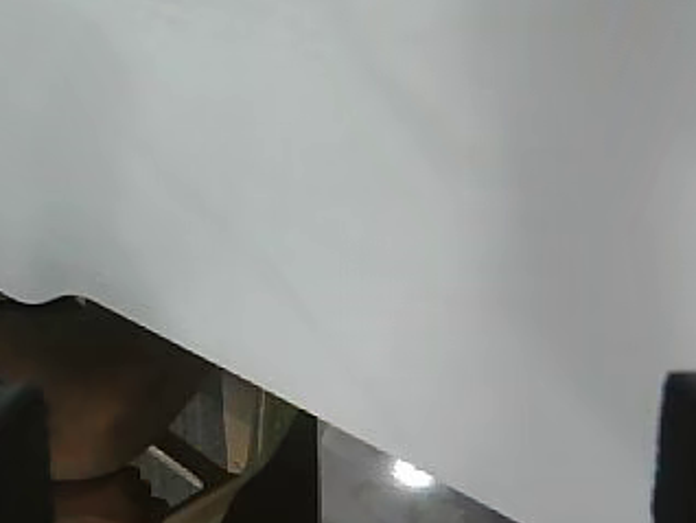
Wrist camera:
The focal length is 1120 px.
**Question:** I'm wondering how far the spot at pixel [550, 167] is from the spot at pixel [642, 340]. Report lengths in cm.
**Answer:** approximately 5.8 cm

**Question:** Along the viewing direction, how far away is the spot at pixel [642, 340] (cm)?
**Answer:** approximately 34.1 cm

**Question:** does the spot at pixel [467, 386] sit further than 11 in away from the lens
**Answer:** yes

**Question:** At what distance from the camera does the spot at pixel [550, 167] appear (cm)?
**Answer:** approximately 33.8 cm

